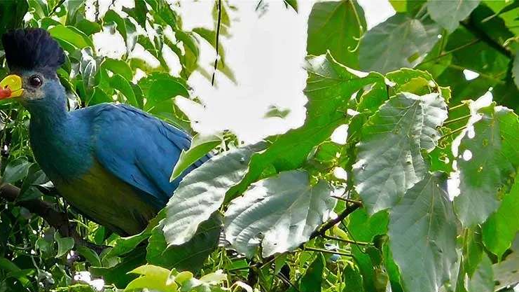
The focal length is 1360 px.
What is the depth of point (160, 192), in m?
1.64
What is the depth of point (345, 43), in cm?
100.5
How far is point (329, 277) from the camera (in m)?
1.12
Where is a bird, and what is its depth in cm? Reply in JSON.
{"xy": [92, 139], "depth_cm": 165.4}
